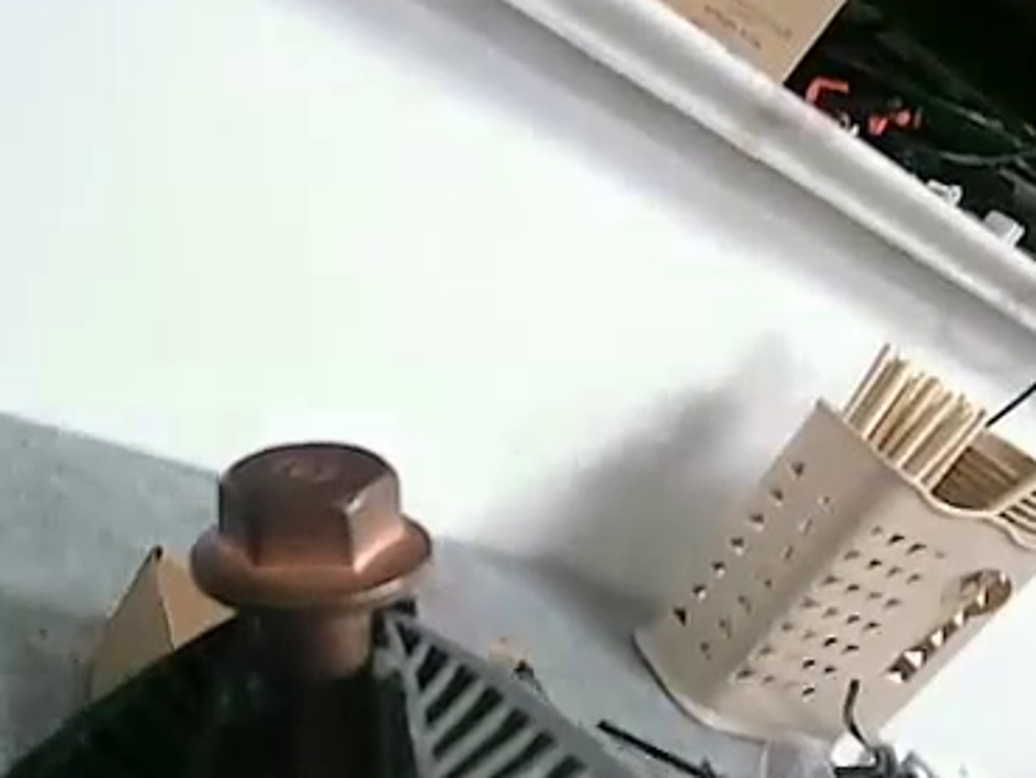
| closer to camera (the copper hex-head bolt seen at (287, 560) vs the beige slotted holder seen at (843, 574)) | the copper hex-head bolt |
